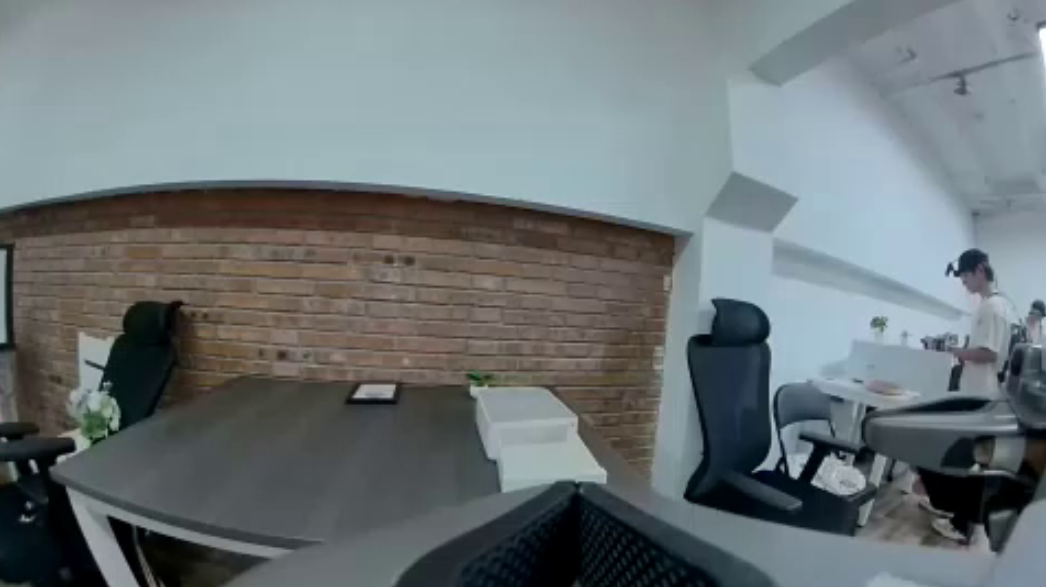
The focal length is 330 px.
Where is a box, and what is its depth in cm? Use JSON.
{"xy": [535, 432], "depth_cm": 69.4}
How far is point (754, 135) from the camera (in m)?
1.067
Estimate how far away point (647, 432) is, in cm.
145.0
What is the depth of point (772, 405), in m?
1.345
